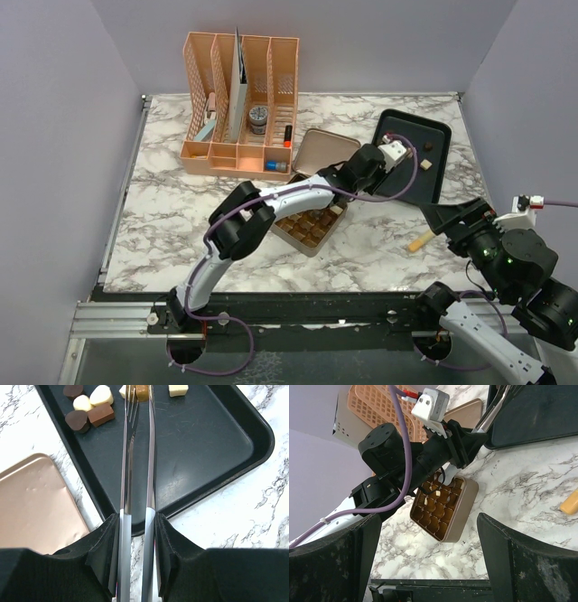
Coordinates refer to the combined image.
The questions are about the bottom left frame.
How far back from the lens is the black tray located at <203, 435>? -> 9.9 in
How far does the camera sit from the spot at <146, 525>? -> 5.0 in
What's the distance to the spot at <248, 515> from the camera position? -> 8.9 in
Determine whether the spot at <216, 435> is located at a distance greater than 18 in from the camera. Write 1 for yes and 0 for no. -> 0
